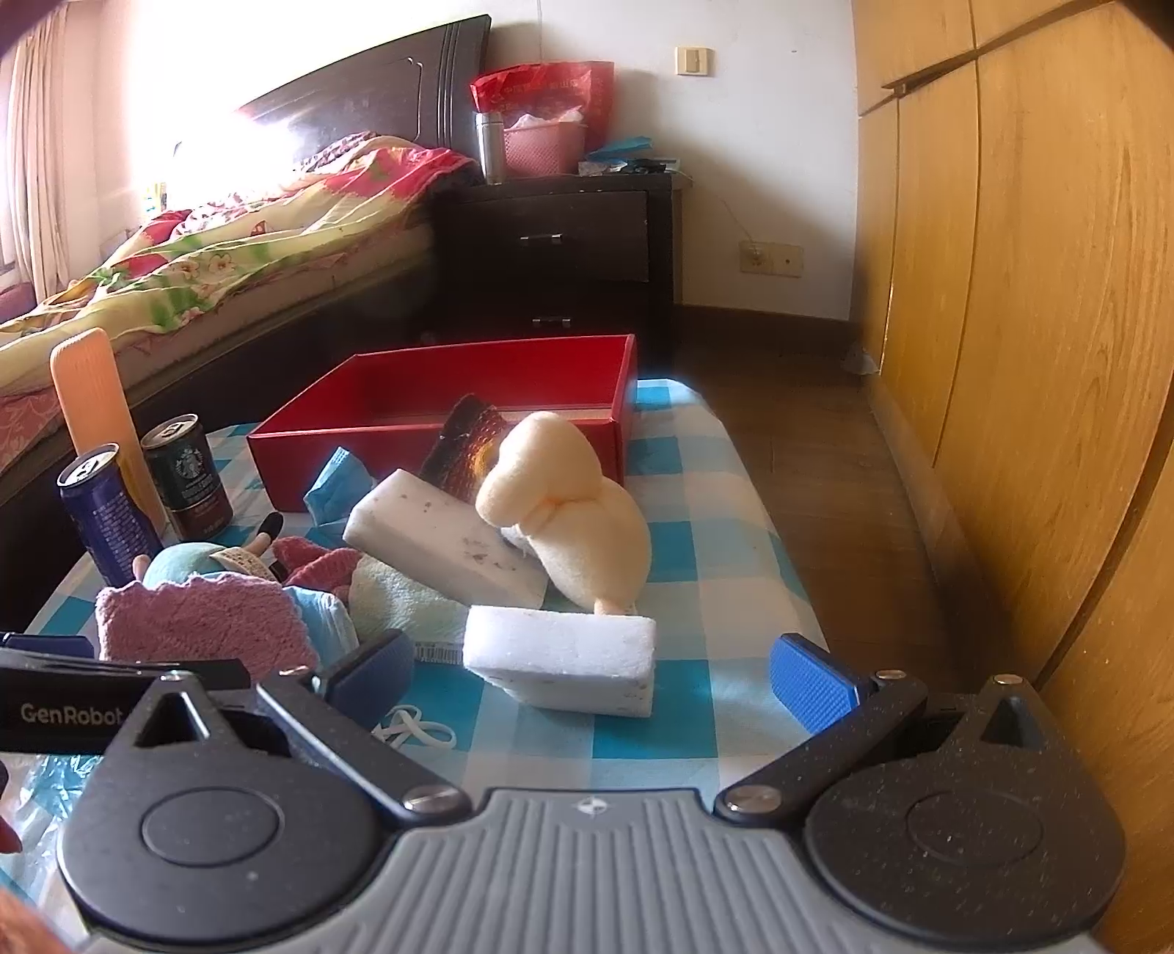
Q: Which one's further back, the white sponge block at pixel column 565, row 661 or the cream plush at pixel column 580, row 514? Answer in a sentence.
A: When the white sponge block at pixel column 565, row 661 and the cream plush at pixel column 580, row 514 are compared by camera distance, the farther is the cream plush.
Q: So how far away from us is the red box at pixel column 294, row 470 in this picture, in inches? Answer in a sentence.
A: The red box at pixel column 294, row 470 lies at roughly 14.3 inches from the camera.
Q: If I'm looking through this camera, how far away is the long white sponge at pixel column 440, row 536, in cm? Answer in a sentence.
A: Relative to the camera, the long white sponge at pixel column 440, row 536 sits at a depth of 25.0 centimeters.
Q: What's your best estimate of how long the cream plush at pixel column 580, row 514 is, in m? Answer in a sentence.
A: The length of the cream plush at pixel column 580, row 514 is about 0.092 meters.
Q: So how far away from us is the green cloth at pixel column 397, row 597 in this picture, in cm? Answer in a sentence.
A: The range from the camera to the green cloth at pixel column 397, row 597 is 25.5 centimeters.
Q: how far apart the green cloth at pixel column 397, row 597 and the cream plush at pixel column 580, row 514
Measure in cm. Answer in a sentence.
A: The actual distance between the green cloth at pixel column 397, row 597 and the cream plush at pixel column 580, row 514 is close to 10.0 centimeters.
